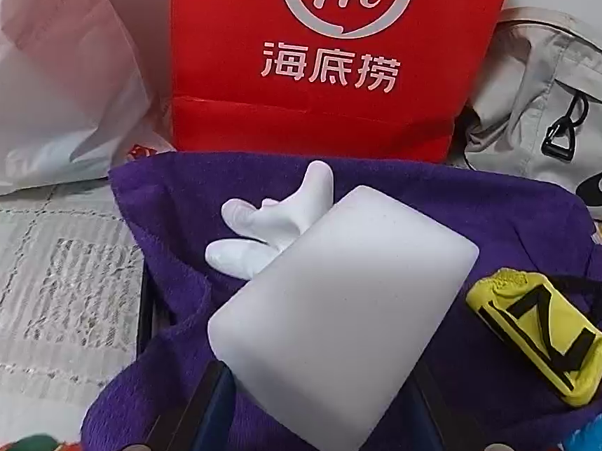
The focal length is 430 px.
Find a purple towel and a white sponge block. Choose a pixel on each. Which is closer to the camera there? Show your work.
Purple towel: at (523, 223), depth ≈ 33.0 cm
White sponge block: at (324, 334), depth ≈ 10.6 cm
Compare the depths: 10.6 < 33.0
Answer: white sponge block
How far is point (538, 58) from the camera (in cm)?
29.5
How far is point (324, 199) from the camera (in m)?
0.214
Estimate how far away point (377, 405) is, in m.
0.099
